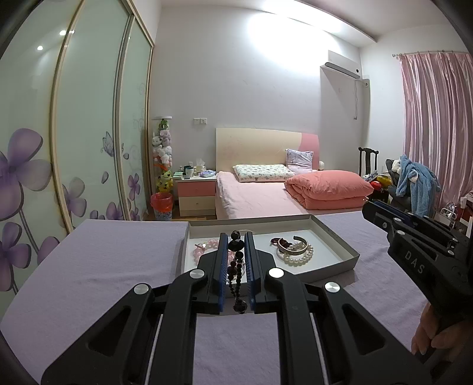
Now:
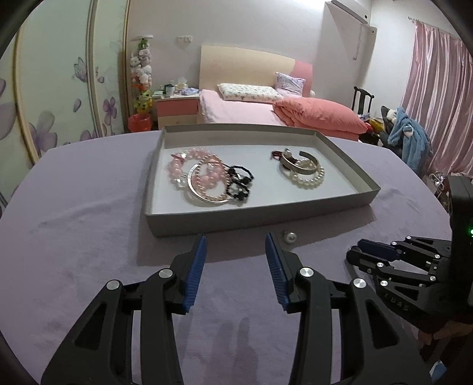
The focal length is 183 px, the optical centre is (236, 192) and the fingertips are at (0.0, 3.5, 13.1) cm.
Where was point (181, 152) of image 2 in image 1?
[202, 243]
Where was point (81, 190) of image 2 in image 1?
[123, 263]
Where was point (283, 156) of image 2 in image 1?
[279, 243]
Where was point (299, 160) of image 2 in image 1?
[292, 244]
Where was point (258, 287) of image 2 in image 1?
[251, 331]
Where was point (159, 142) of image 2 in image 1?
[185, 234]
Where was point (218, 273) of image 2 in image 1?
[224, 321]
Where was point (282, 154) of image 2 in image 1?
[279, 241]
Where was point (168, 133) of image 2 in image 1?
[192, 226]
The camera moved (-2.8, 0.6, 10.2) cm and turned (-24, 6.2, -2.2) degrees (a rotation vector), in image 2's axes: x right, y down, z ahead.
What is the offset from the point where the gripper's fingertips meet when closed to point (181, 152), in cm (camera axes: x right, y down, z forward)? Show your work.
Same point in image 1: (202, 243)
Lens distortion: too large to triangulate
Depth ≈ 26.7 cm
Right of the camera ≈ -8.4 cm
Down from the camera ≈ -6.1 cm
Offset = (right, down, depth) − fingertips = (-8.4, -6.1, 26.7) − (0.0, 3.5, 13.1) = (-8.4, -9.6, 13.6) cm
Is that point where the fingertips would close? no
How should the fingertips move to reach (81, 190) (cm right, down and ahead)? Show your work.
Same point in image 1: (123, 263)
Lens distortion: too large to triangulate
Depth ≈ 19.5 cm
Right of the camera ≈ -22.6 cm
Down from the camera ≈ -0.4 cm
Offset = (right, down, depth) − fingertips = (-22.6, -0.4, 19.5) − (0.0, 3.5, 13.1) = (-22.6, -3.9, 6.4) cm
Is that point where the fingertips would close? no
